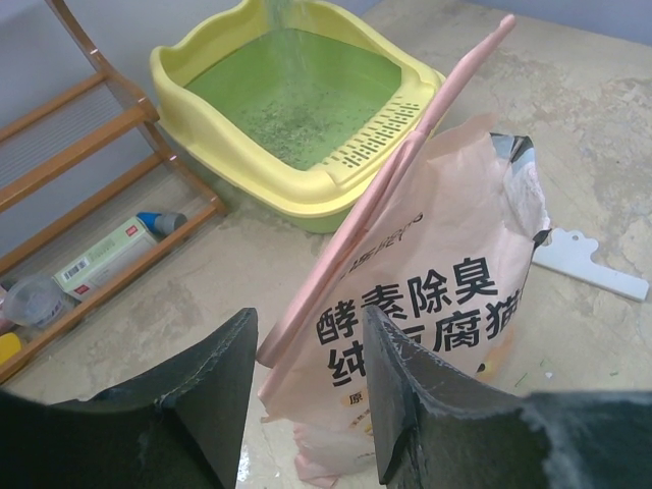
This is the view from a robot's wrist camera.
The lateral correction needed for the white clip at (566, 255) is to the right.
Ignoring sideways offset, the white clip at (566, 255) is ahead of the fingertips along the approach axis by 0.188 m.
